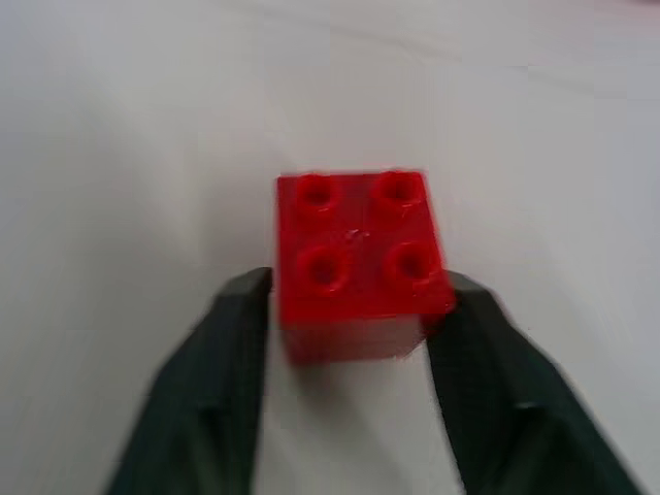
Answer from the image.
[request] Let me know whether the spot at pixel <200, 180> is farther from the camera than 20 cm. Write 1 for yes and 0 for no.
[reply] 0
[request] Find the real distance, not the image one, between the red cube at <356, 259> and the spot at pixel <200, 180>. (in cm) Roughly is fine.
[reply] About 7 cm
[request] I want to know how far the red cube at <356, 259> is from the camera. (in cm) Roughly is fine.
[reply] About 8 cm
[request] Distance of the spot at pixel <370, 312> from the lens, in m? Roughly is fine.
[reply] About 0.07 m
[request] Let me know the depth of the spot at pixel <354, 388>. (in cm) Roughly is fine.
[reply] About 10 cm
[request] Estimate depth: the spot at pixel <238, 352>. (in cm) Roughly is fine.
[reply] About 7 cm
